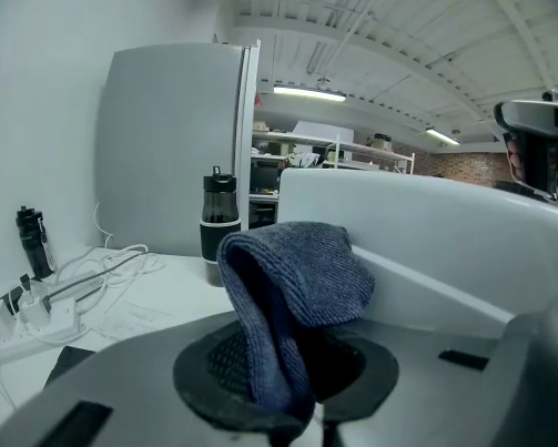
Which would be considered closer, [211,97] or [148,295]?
[148,295]

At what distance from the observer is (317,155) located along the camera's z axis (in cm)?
130.0

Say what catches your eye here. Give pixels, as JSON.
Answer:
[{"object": "folded dark-blue knitted cloth", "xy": [295, 281]}]

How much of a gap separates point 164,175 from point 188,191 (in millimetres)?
94

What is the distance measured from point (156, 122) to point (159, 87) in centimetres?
12.7

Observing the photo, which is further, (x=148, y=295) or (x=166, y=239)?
(x=166, y=239)

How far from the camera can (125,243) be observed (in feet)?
1.600

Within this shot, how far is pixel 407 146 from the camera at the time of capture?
348.1cm

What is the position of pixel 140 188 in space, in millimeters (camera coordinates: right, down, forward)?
(-463, -120, 463)

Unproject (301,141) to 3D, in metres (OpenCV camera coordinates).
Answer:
(0.444, -1.651, 3.166)

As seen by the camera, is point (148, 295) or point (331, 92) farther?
point (331, 92)

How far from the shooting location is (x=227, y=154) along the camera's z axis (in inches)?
20.23

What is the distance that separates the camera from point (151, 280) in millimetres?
354

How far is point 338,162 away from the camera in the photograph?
327.0cm

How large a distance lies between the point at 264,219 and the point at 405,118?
403.7 centimetres

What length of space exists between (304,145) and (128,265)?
12.244 ft

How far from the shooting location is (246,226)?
58.6 centimetres

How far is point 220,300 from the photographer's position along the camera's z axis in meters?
0.332
